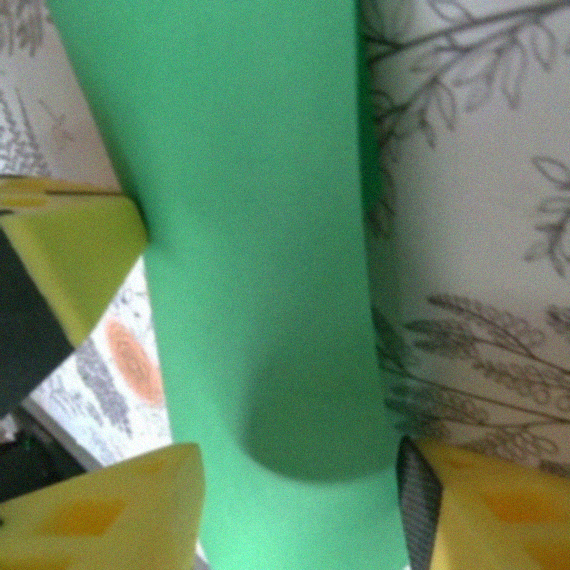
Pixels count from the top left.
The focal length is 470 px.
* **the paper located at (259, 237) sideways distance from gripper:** Left by 0.9 cm
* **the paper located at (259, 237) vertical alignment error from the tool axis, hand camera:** Up by 4.0 cm
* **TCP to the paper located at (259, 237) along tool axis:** 2.0 cm
